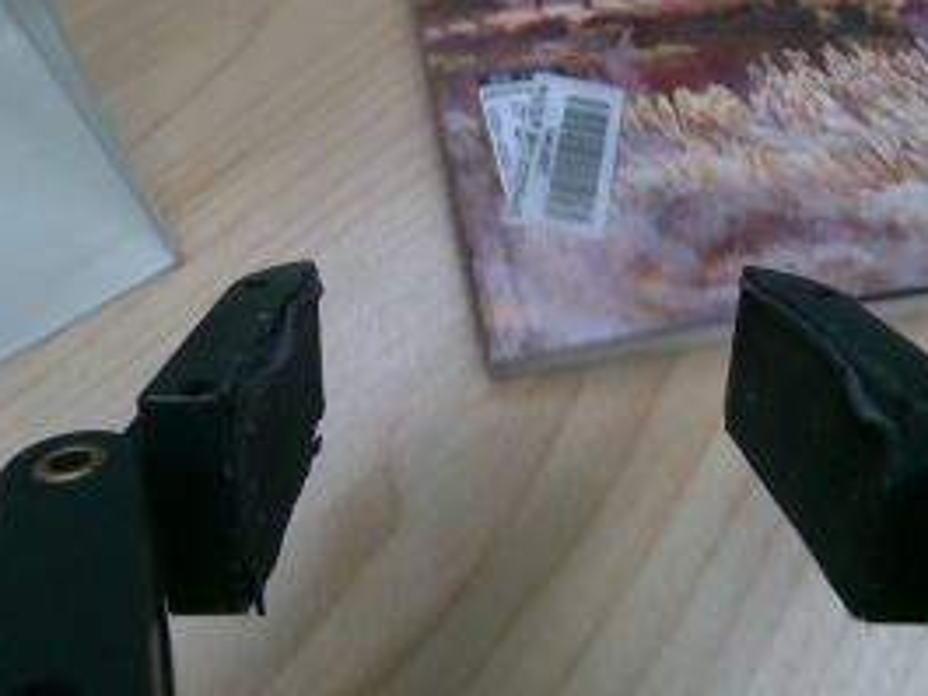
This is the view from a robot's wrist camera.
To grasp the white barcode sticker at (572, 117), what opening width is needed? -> About 0.8 inches
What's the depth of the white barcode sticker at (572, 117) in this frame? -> About 6.2 inches
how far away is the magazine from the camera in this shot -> About 6.6 inches
